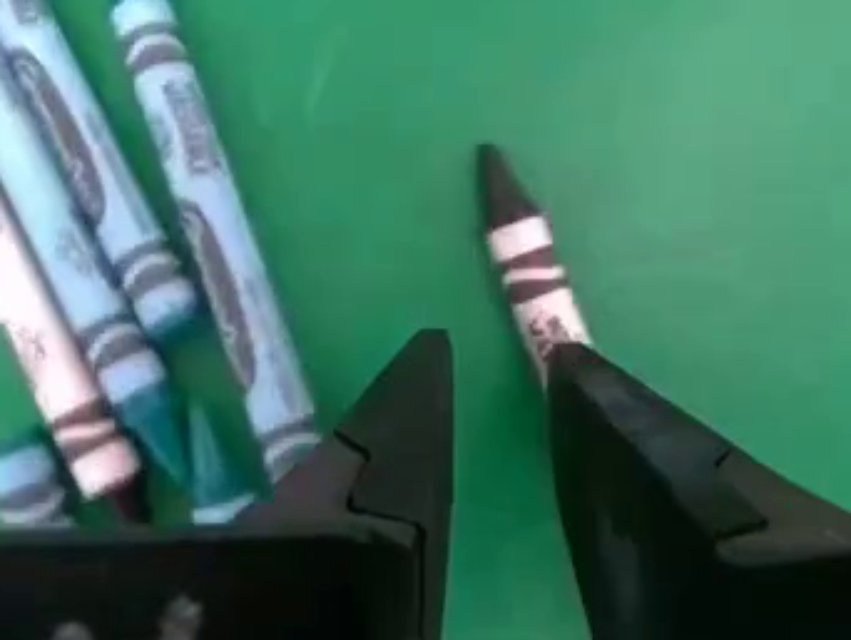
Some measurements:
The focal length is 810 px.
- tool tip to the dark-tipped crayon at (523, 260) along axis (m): 0.013
